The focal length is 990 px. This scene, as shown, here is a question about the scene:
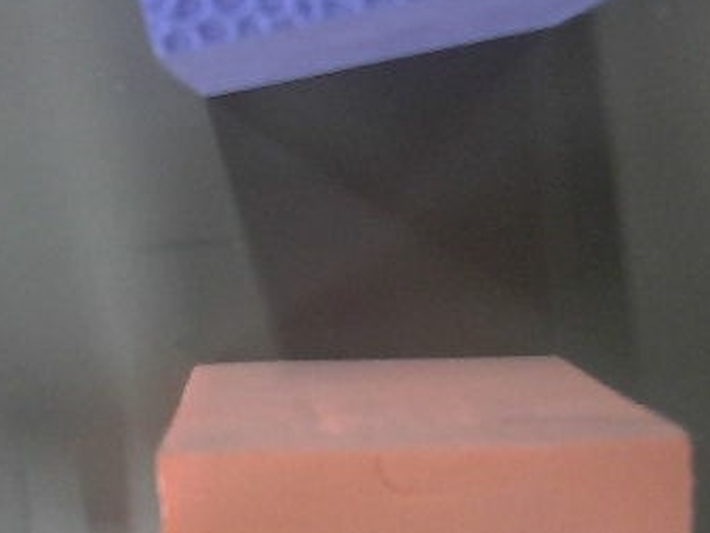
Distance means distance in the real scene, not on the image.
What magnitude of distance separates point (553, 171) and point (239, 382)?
0.210 feet

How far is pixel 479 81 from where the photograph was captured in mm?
167

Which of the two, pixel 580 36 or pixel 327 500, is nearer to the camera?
pixel 327 500

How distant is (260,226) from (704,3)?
0.082 meters

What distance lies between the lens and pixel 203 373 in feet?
0.524

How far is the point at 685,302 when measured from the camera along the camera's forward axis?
0.173 metres

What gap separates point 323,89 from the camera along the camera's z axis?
165 millimetres

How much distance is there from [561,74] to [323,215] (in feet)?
0.150

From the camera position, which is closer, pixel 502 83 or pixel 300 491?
pixel 300 491

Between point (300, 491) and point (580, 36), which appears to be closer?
point (300, 491)

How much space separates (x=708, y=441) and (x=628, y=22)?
74mm

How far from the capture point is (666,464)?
0.110 metres

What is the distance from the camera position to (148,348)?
0.166 m

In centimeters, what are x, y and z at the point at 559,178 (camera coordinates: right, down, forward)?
(3.4, -1.5, 16.9)

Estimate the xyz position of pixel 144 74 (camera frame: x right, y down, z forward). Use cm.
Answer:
(-3.4, -3.1, 16.2)

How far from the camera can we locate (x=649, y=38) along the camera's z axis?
16.8cm

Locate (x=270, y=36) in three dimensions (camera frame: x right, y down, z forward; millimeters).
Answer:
(-9, -24, 106)

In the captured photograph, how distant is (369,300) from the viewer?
0.168 metres

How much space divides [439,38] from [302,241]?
0.040 metres

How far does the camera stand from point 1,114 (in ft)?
0.527

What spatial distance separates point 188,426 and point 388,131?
0.223 feet
